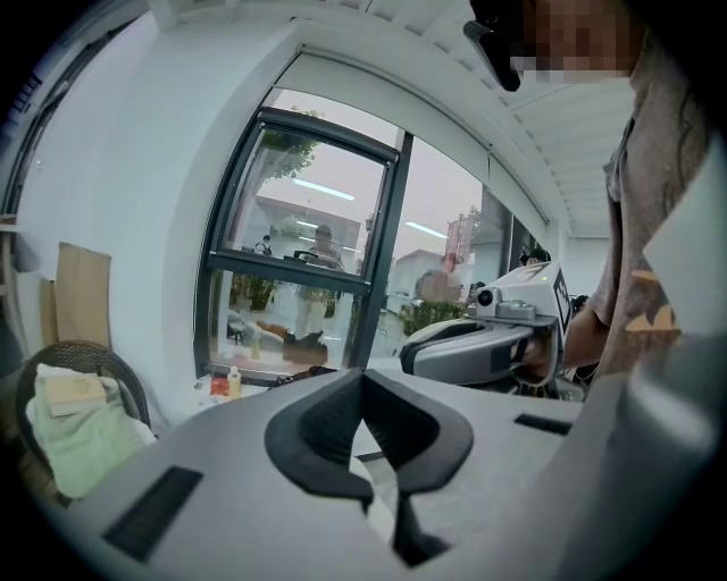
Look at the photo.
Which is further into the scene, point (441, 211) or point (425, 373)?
point (441, 211)

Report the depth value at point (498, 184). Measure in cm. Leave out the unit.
122.6

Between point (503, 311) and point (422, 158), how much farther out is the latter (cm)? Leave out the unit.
87.1

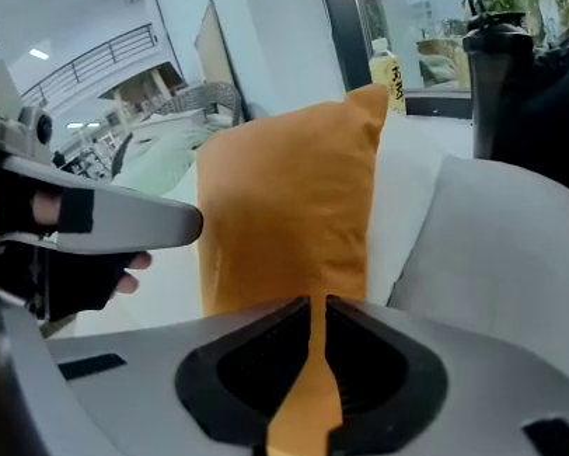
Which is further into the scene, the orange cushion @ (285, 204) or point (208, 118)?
point (208, 118)

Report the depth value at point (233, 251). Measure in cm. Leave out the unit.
13.8

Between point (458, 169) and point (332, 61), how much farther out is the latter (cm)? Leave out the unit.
36.8

